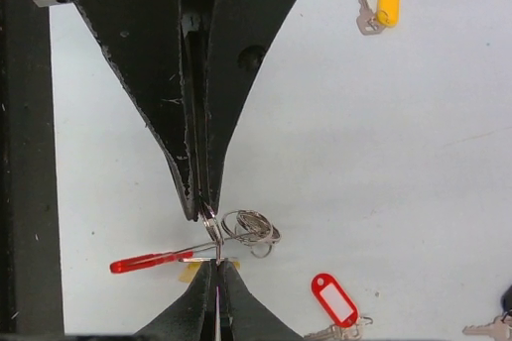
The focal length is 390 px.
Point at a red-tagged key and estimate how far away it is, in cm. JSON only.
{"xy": [327, 290], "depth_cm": 31.2}
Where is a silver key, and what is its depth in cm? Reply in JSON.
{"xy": [369, 26], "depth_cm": 36.2}
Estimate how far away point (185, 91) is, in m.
0.110
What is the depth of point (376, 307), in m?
0.323
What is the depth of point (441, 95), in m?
0.370
